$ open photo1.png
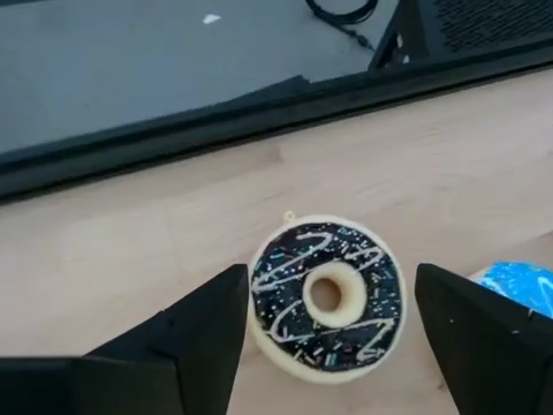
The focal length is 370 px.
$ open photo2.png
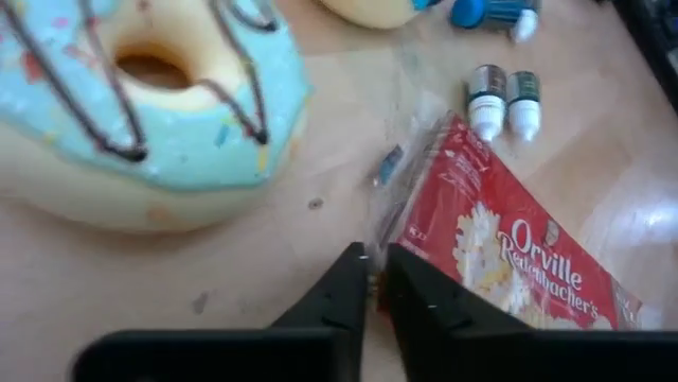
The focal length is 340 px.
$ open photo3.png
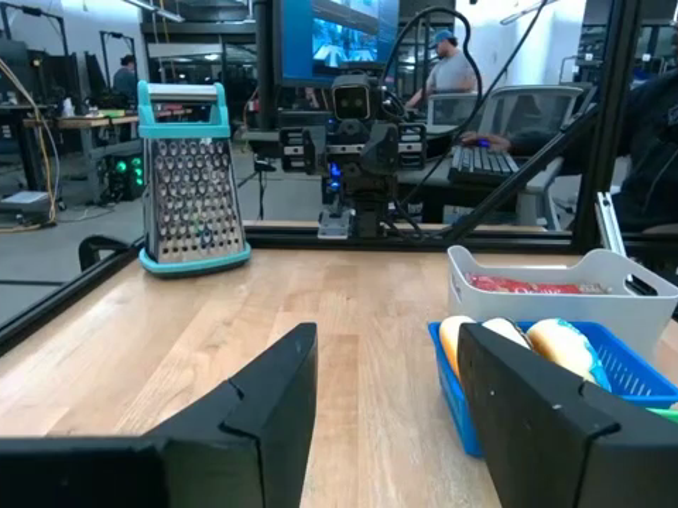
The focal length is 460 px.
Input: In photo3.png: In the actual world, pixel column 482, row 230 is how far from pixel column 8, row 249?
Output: 367.8 cm
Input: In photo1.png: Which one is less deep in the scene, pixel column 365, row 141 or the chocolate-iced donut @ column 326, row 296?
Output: the chocolate-iced donut @ column 326, row 296
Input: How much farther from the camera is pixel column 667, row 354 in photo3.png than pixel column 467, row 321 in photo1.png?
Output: 38.5 cm
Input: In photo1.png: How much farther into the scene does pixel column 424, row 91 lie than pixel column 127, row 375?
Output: 20.5 cm
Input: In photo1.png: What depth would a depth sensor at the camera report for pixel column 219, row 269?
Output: 20.8 cm
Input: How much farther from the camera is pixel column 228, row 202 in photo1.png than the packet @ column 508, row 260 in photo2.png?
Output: 8.7 cm
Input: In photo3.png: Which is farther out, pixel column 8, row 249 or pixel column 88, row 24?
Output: pixel column 88, row 24
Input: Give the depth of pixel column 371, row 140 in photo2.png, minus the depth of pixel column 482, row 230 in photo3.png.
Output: -68.9 cm
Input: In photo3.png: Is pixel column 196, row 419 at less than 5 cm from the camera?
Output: nope
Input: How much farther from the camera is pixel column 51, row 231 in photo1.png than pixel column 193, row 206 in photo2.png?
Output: 13.9 cm
